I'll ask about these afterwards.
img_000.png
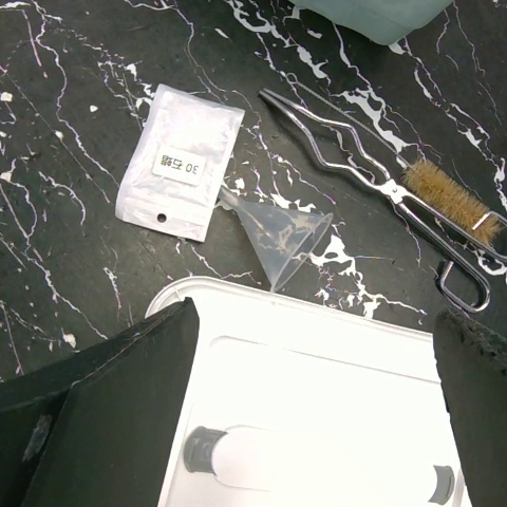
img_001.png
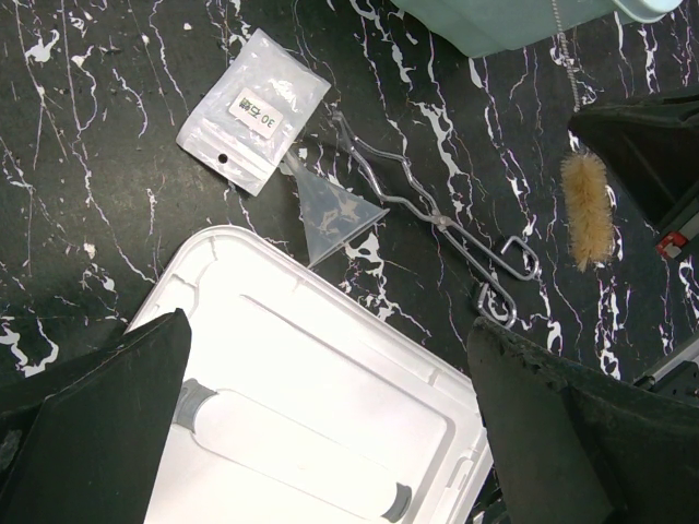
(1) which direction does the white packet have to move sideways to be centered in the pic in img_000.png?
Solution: right
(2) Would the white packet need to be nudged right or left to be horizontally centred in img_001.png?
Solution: right
